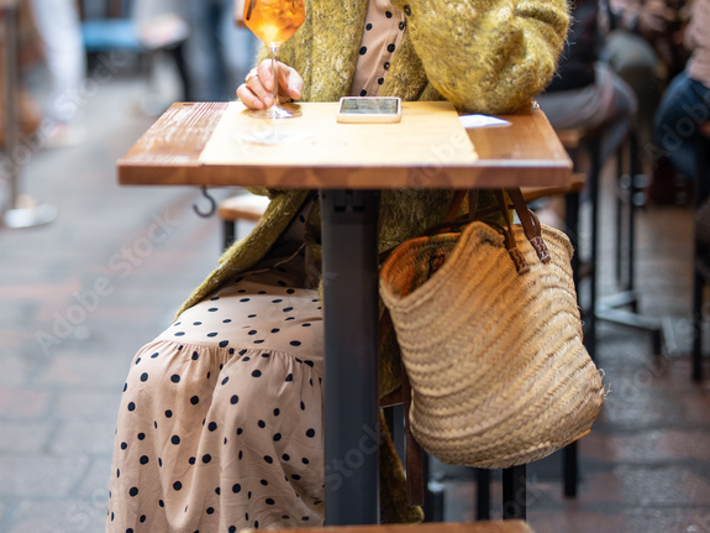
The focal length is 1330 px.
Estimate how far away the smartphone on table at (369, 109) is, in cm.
227.0
